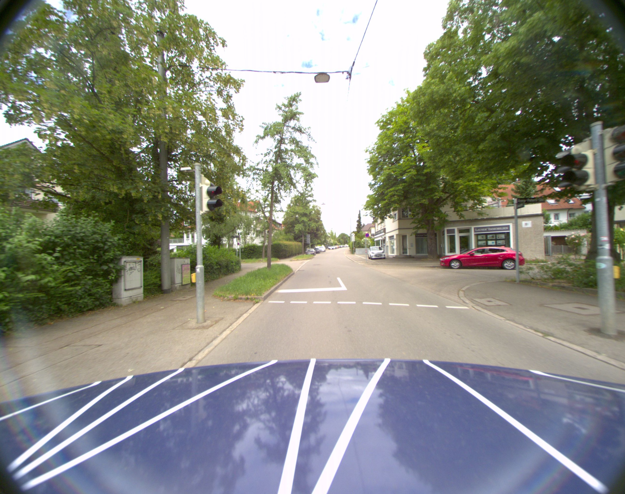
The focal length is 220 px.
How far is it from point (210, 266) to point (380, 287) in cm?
918

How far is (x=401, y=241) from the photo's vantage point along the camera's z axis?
25.9m

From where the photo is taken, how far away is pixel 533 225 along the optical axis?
1636 centimetres

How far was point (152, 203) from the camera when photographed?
25.0 feet

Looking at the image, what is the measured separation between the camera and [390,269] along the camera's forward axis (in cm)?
1824

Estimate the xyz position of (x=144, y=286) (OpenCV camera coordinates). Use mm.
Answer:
(-5937, 1310, 7702)

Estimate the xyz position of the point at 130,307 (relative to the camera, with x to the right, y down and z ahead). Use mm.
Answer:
(-5678, 1791, 6814)

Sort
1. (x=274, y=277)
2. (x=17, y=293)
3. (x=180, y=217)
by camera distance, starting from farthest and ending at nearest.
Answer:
(x=274, y=277), (x=180, y=217), (x=17, y=293)

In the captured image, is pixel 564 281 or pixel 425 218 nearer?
pixel 564 281

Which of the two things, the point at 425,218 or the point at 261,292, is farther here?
the point at 425,218

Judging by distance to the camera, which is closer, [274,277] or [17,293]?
[17,293]

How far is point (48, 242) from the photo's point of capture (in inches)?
202

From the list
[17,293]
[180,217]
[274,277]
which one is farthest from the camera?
[274,277]

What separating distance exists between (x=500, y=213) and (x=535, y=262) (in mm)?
4290

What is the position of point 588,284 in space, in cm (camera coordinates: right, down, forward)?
(769, 97, 615)

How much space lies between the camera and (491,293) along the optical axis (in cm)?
761

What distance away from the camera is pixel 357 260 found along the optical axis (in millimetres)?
28374

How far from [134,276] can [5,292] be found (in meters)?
2.82

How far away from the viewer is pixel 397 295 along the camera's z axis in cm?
816

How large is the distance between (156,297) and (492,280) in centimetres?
1482

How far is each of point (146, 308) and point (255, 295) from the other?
337 centimetres

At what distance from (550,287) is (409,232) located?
1771cm

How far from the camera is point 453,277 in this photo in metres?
12.1
